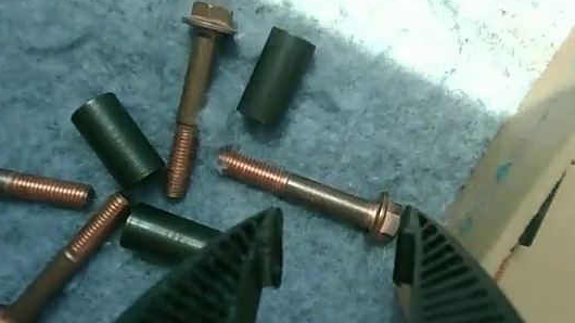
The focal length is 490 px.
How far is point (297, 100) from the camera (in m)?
0.193
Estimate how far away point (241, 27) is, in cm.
19.1
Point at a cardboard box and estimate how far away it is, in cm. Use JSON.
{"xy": [566, 144], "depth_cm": 14.4}
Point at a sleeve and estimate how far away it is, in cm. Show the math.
Pixel: (276, 74)
Opposite edges: (257, 122), (295, 36)
Apparent span = sqrt((295 - 257)^2 + (122 - 36)^2) = 94 px
Actual span: about 3.4 cm
Distance = focal length * actual span / apparent span = 490 * 3.4 / 94 = 17.7 cm
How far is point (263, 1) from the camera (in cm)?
19.0
